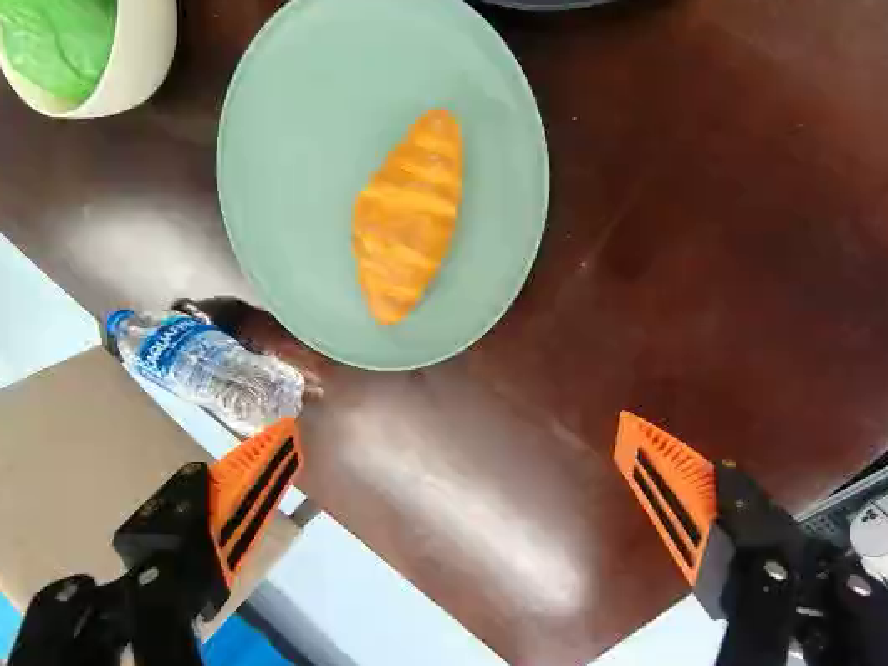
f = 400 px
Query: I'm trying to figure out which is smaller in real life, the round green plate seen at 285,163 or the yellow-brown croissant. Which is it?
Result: The yellow-brown croissant
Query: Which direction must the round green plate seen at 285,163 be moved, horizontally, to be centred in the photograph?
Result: Right
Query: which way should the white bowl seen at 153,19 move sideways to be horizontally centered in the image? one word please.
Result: Right
